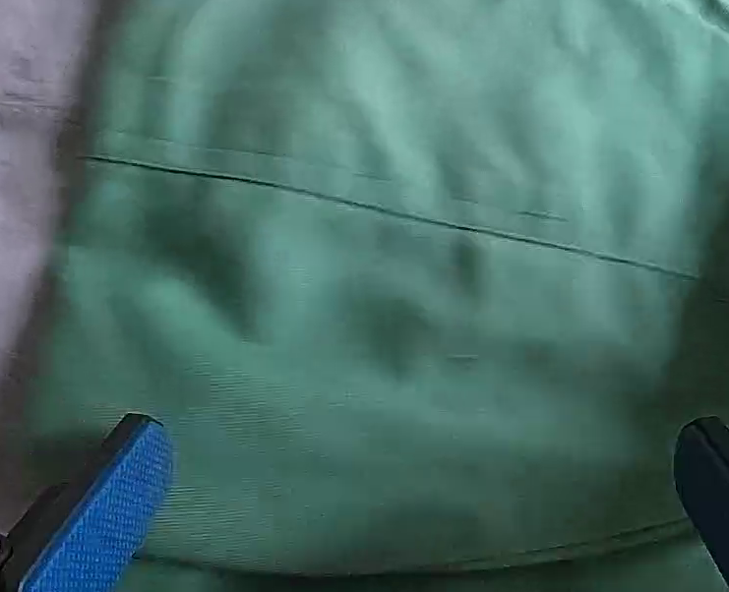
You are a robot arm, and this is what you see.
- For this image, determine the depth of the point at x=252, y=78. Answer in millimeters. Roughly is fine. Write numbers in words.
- one hundred fifty-two millimetres
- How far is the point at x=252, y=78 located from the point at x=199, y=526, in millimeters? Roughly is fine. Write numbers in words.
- one hundred twelve millimetres
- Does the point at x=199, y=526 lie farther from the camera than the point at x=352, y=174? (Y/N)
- N
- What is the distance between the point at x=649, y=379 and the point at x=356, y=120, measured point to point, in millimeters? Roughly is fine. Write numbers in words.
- one hundred seven millimetres
